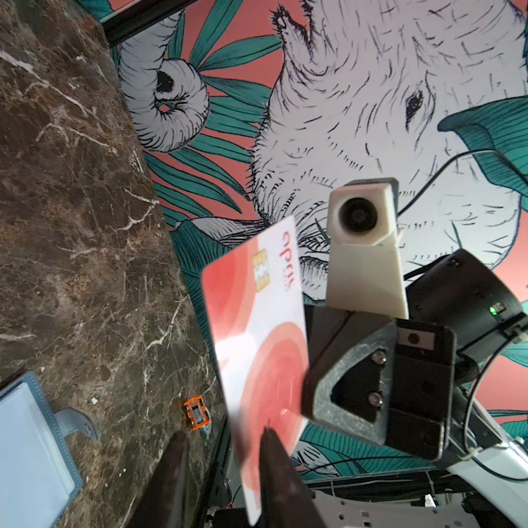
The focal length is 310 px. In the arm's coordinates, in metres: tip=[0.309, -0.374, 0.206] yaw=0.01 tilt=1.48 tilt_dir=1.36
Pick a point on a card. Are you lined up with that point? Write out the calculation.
Card: at (253, 295)
Where the gripper would land if it went straight down: (218, 447)
Gap right in the picture ≈ -0.026 m, after correcting for the viewing angle (in raw pixels, the point is right of the landing spot)
Gap up in the picture ≈ 0.028 m
Picture right, in the arm's axes = (cos(yaw), sin(yaw)) = (cos(0.01), sin(0.01)) = (1.000, 0.010)
Picture up, in the arm's axes = (-sin(yaw), cos(yaw)) = (-0.010, 1.000)
Move = gap right × picture right + gap up × picture up = -0.026 × (1.000, 0.010) + 0.028 × (-0.010, 1.000) = (-0.026, 0.028) m
New position = tip + move = (0.309, -0.374) + (-0.026, 0.028) = (0.283, -0.346) m
Length of the move = √((-0.026)² + 0.028²) = 0.038 m
Lined up (within 0.02 m)? 0.038 ≥ 0.02, so no
